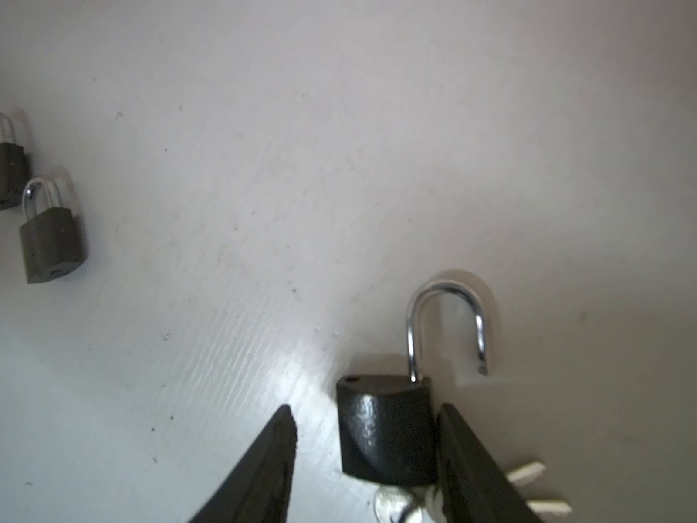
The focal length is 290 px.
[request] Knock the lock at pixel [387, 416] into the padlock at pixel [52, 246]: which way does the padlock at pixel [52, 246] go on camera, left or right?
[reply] left
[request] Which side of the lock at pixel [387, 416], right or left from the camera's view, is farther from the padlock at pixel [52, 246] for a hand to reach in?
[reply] right
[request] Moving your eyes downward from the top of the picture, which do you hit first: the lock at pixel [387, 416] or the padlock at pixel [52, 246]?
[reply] the padlock
